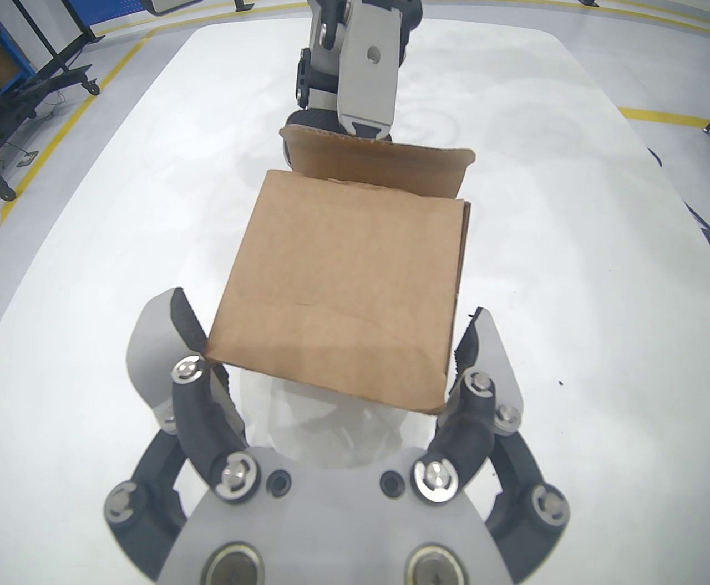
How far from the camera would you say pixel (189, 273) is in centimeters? 19.7
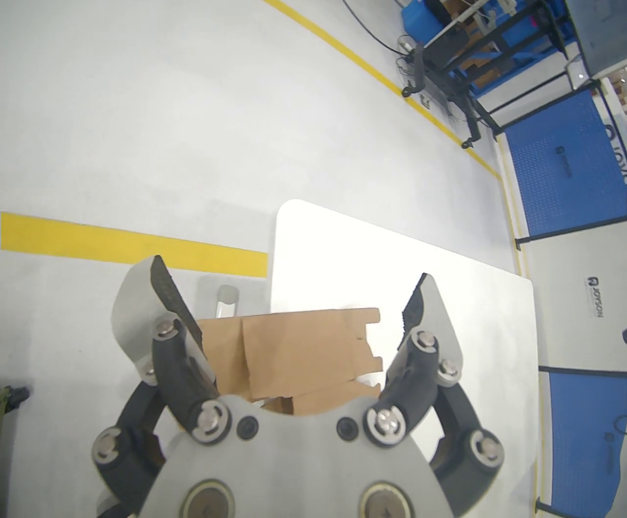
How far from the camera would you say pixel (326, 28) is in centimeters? 141.4
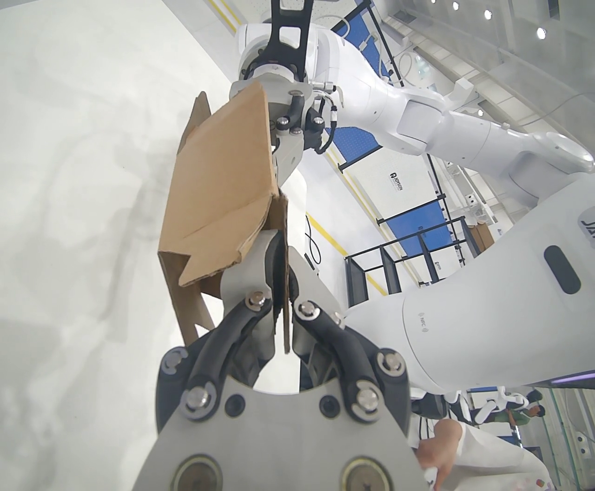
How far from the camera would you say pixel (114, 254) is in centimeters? 22.3
